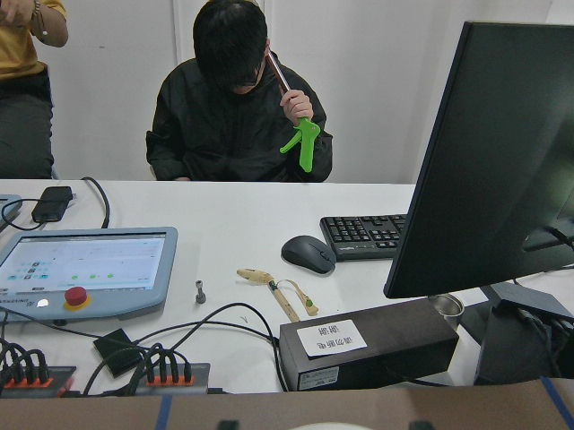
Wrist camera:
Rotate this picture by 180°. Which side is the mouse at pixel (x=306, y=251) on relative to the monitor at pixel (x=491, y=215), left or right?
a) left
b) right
b
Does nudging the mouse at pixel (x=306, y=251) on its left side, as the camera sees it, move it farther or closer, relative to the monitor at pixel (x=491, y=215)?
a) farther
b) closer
b
